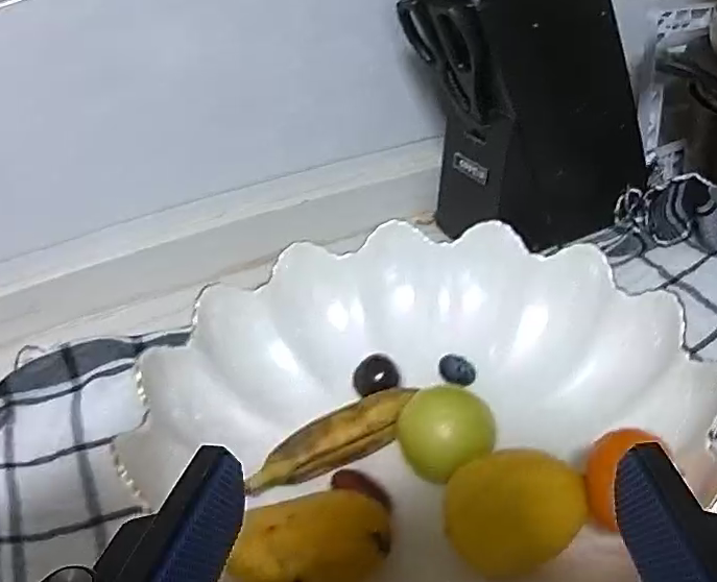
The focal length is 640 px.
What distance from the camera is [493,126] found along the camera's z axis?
17.02 inches

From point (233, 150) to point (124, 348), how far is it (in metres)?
0.170

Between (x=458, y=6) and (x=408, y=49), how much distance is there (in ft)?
0.411

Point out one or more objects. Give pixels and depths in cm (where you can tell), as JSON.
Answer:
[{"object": "orange", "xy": [605, 466]}, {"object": "green apple", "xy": [446, 420], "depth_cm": 29.4}, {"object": "small reddish fruit", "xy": [357, 483], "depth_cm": 29.8}, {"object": "black knife block", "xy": [545, 87], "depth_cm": 40.7}, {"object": "mango", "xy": [305, 546], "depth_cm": 25.1}, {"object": "yellow lemon", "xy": [514, 509], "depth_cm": 24.3}]

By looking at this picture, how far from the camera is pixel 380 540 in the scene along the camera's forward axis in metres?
0.260

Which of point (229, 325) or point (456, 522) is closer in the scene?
point (456, 522)

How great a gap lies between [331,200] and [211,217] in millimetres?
98

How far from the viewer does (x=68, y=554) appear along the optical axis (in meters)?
0.303

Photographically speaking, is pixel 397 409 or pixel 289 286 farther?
pixel 289 286

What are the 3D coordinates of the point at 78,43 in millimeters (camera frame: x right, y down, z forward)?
(-198, -169, 395)

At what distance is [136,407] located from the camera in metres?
0.391

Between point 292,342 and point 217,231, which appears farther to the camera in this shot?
point 217,231

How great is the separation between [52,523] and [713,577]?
13.71 inches

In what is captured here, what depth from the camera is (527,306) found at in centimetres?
37.6

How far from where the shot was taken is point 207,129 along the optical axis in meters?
0.466

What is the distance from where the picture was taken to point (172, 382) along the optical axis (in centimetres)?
32.7

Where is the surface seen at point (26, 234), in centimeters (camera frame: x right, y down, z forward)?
(-25.7, -4.2, 44.9)

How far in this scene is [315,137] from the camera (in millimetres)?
503
